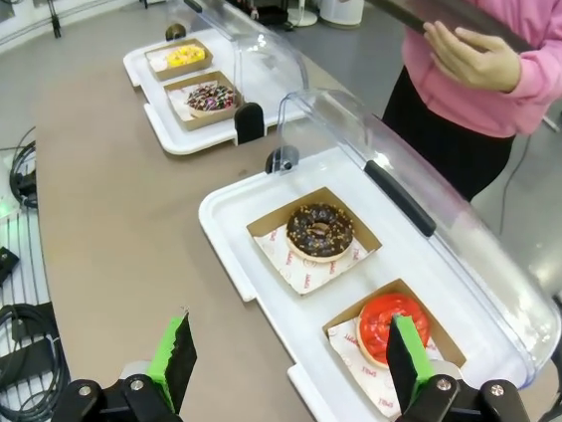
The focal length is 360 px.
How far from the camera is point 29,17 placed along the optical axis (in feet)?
9.63

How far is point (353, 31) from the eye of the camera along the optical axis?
3.12 m

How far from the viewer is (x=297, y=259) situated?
1.608ft

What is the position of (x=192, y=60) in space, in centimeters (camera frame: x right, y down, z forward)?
(-20.5, -35.1, 77.3)

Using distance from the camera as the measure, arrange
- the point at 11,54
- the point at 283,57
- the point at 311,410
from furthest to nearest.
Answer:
the point at 11,54 → the point at 283,57 → the point at 311,410

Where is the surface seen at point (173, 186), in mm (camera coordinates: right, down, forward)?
(-176, -41, 574)

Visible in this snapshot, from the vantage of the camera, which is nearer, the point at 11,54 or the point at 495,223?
the point at 495,223

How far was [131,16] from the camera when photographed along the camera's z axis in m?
3.26

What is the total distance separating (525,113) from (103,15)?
4246 millimetres

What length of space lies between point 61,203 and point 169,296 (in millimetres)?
279

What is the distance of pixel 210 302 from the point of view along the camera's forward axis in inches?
17.89

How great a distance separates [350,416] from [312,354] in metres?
0.09

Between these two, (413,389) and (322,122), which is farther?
(322,122)

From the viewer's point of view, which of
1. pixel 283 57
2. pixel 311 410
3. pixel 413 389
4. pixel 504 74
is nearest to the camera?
pixel 413 389

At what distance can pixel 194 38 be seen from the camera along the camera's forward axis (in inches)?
33.64

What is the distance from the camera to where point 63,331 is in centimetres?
41.0

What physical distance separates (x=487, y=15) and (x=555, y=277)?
5.696 ft

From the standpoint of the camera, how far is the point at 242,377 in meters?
0.39

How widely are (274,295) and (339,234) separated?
122 mm

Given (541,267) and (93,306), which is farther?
(541,267)

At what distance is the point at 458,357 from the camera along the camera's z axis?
38.7 centimetres

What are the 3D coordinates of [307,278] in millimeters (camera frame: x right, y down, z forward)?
(35, 89, 470)

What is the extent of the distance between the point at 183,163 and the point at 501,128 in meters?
0.68
